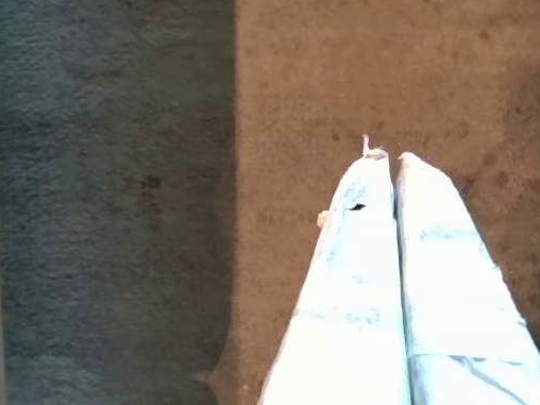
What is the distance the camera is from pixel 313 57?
0.56 m

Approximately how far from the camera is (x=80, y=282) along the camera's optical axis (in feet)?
2.00

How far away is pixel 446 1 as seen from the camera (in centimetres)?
54.4

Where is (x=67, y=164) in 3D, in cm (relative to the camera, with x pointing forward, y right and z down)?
(59.8, -16.9, -3.2)

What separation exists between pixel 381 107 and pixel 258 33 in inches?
4.59

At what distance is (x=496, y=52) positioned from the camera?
1.785 ft

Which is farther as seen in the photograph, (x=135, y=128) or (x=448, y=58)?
(x=135, y=128)

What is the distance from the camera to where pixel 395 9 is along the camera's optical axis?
55.0 cm

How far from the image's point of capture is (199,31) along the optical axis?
1.873 feet

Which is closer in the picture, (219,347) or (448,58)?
(448,58)

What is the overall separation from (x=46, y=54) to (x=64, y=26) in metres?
0.03

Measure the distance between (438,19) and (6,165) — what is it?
0.38 metres

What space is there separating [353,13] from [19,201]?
323 mm

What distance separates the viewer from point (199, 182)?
58.7 cm

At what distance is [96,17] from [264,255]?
24.0 centimetres

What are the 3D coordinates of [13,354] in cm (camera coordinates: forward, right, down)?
(62.4, -22.4, 13.5)

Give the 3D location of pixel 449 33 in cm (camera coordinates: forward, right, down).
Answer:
(54.7, 14.5, -13.6)

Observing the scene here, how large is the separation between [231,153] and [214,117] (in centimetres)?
3.3

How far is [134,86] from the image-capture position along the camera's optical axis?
1.914ft

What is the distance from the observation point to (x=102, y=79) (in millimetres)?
586

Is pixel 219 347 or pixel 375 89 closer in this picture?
pixel 375 89
